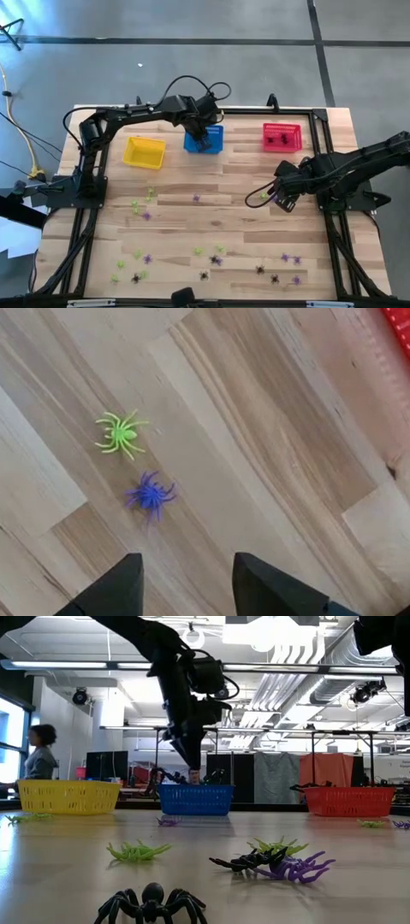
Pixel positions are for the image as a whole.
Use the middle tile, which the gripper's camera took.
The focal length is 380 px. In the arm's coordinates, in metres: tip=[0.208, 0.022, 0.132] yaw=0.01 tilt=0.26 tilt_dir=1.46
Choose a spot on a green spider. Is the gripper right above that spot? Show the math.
Green spider: pixel (122, 432)
Where the gripper would land: (166, 509)
Offset right in the picture ≈ -0.028 m
Offset up in the picture ≈ 0.050 m
Picture right, in the arm's axes = (cos(yaw), sin(yaw)) = (cos(0.01), sin(0.01)) = (1.000, 0.010)
Picture up, in the arm's axes = (-sin(yaw), cos(yaw)) = (-0.010, 1.000)
Move = offset right * picture right + offset up * picture up = -0.028 * (1.000, 0.010) + 0.050 * (-0.010, 1.000) = (-0.029, 0.050) m
Goal = tip + move = (0.208, 0.022) + (-0.029, 0.050) = (0.179, 0.072) m
Distance to move = sqrt((-0.029)^2 + 0.050^2) = 0.058 m
Lined up (within 0.02 m)? 0.058 >= 0.02, so no
